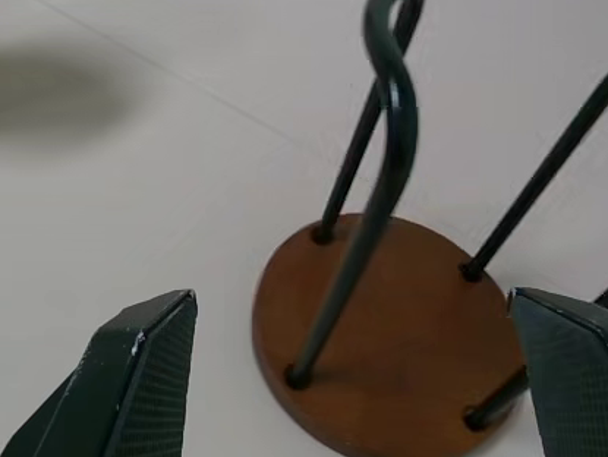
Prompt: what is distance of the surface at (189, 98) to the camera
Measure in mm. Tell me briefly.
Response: That's 281 millimeters.

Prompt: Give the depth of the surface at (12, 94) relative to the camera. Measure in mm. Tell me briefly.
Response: The depth is 258 millimeters.

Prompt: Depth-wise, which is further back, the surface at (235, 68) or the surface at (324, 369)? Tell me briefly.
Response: The surface at (235, 68).

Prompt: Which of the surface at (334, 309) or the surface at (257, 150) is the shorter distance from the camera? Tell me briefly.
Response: That's the surface at (334, 309).

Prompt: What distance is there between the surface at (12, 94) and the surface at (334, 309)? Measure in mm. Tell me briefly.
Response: Straight line: 189 millimeters.

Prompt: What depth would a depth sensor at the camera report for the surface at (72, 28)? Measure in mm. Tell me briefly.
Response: It's 294 millimeters away.

